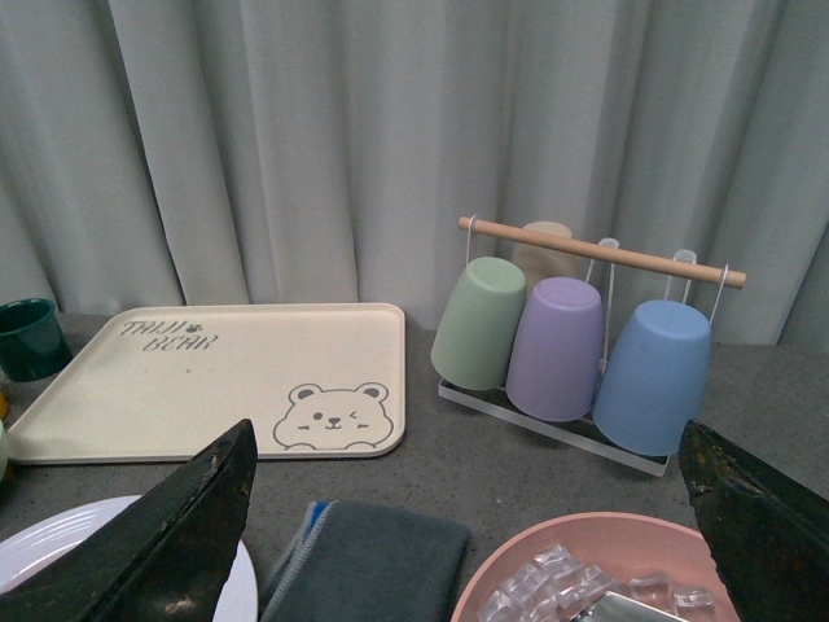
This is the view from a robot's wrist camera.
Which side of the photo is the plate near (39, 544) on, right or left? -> Left.
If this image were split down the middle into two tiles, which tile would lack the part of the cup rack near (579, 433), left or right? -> Left.
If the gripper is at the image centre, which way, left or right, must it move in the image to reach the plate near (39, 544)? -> Left.
